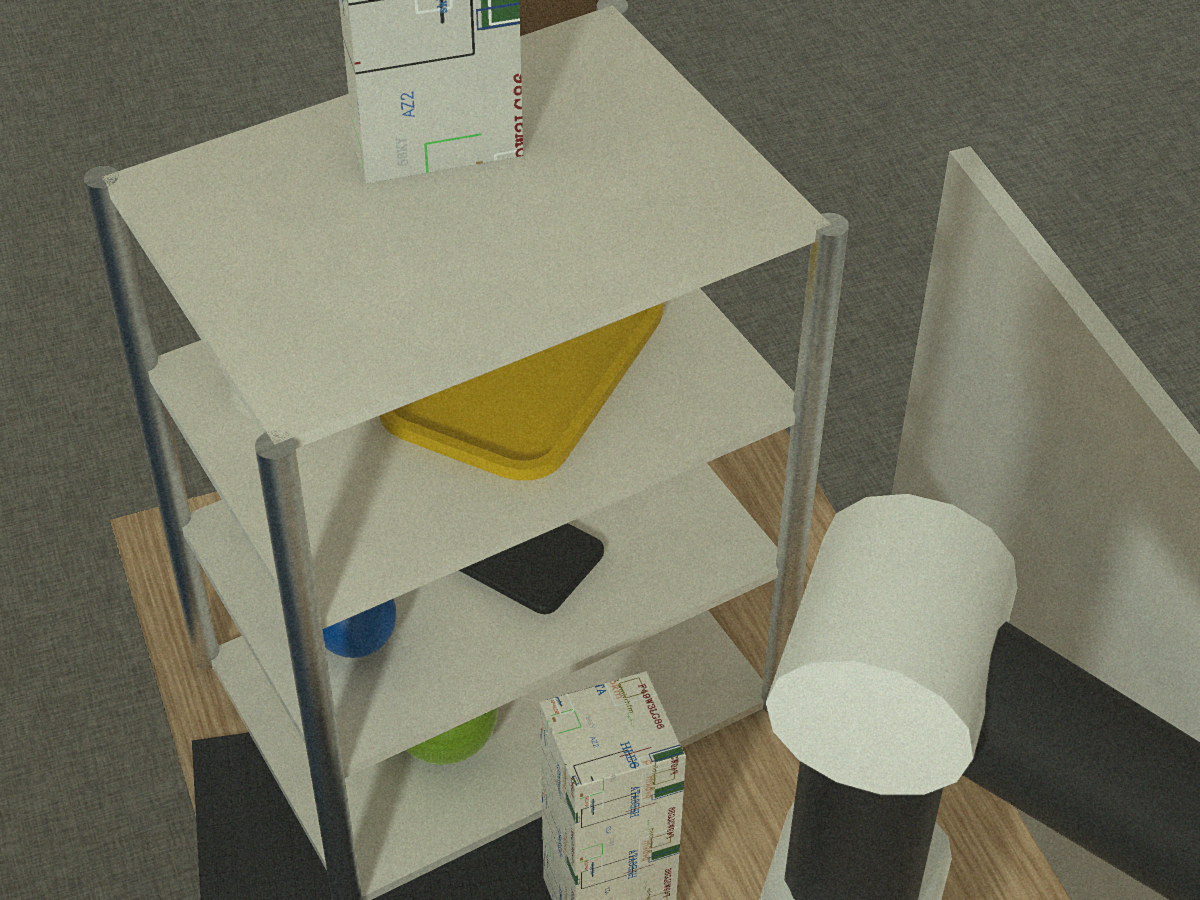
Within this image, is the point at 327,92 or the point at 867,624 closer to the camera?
the point at 867,624

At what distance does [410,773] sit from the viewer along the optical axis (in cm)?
148.5

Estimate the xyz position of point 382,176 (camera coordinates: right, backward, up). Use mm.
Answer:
(-129, -1215, 162)

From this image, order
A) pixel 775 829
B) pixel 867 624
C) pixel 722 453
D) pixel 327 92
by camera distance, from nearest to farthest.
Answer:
pixel 867 624 → pixel 722 453 → pixel 775 829 → pixel 327 92

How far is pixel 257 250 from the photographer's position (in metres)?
1.175

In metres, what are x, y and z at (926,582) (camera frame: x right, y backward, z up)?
(0.164, -1.028, -0.067)

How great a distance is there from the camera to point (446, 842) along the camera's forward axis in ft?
4.742

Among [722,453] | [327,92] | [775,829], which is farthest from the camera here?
[327,92]

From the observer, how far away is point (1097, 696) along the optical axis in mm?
1062

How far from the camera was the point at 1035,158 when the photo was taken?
307.8cm

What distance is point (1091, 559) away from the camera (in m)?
1.685

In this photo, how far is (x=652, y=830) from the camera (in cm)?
130.5

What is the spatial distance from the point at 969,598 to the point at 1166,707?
0.665 meters

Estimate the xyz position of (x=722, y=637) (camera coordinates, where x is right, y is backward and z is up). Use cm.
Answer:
(9.4, -157.1, -14.4)

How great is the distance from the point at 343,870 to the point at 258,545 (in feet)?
0.860

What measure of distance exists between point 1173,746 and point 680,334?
1.446ft

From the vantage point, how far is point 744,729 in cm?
152.8

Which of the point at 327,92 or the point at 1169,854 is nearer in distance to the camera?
the point at 1169,854

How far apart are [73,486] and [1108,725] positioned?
1.821m

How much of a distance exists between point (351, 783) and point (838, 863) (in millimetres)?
450

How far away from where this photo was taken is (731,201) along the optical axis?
1.207 m

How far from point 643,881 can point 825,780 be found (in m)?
0.273
